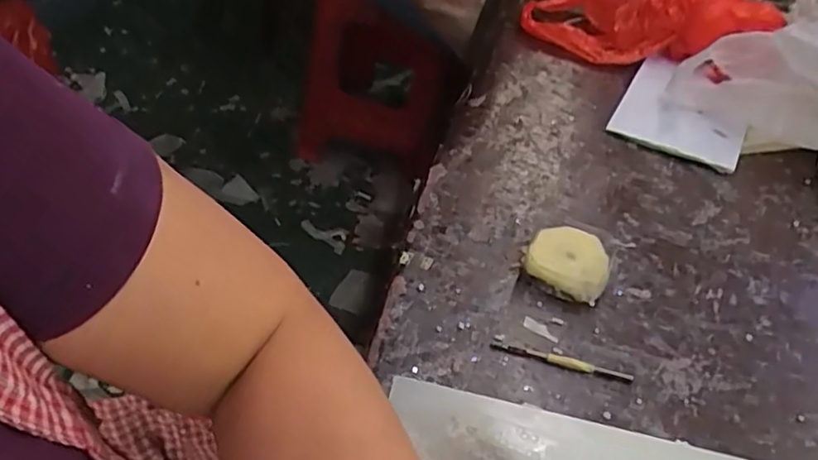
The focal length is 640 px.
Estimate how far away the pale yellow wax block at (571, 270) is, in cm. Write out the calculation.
Edge pixels: (529, 243), (608, 279)
Actual size across the line of sight ≈ 6.8 cm
Size in the image = sqrt((608 - 529)^2 + (279 - 243)^2) = 87 px
Distance = focal length * actual size / size in the image = 640 * 6.8 / 87 = 50.0 cm
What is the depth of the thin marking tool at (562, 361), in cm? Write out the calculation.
Edge pixels: (492, 341), (633, 381)
Actual size across the line of sight ≈ 10.3 cm
Size in the image = sqrt((633 - 492)^2 + (381 - 341)^2) = 147 px
Distance = focal length * actual size / size in the image = 640 * 10.3 / 147 = 44.8 cm
